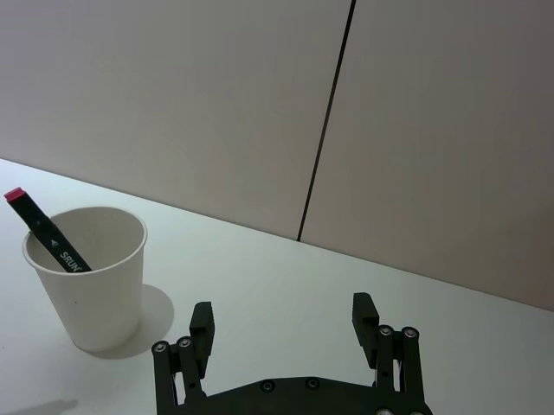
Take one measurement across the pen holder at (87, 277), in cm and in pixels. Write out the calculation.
Physical span ≈ 13.2 cm
Edge pixels: (68, 211), (136, 331)
Span in the image = √((136 − 68)² + (331 − 211)²) = 138 px
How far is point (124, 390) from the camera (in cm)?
30.4
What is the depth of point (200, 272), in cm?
42.0
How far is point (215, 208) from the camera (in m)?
0.502
